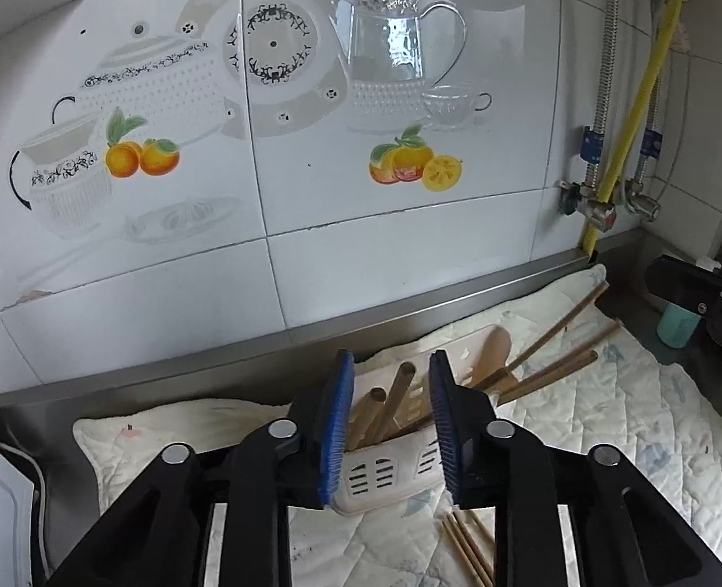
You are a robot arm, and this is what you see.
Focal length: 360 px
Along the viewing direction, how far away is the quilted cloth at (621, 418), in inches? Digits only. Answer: 13.8
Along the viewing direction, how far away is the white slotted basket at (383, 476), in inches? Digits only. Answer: 10.7
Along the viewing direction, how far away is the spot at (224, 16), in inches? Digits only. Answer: 7.5
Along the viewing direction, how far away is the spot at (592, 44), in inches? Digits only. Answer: 11.4
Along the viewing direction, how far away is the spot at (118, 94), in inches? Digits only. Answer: 7.6
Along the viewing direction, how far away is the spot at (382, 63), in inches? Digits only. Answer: 10.0
